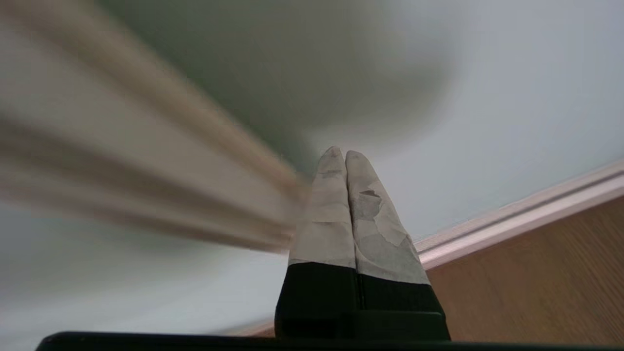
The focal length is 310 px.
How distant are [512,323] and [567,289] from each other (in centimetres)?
12.8

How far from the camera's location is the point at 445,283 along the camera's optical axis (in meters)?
0.668

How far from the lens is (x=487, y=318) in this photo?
2.072 feet

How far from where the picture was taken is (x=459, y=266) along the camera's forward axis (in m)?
0.670

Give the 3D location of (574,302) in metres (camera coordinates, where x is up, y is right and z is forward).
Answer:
(-0.242, 0.507, 0.610)

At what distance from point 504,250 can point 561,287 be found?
119 millimetres

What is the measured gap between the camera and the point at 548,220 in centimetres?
60.3

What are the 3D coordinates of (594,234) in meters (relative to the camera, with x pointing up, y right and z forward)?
(-0.116, 0.570, 0.637)

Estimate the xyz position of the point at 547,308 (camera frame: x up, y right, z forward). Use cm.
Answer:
(-25.8, 45.9, 61.4)

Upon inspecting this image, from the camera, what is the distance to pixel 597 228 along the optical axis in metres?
0.638

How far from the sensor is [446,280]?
0.669 meters

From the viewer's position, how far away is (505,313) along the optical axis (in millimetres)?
627

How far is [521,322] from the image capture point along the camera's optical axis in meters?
0.616

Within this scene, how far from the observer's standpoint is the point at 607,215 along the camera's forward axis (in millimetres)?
642
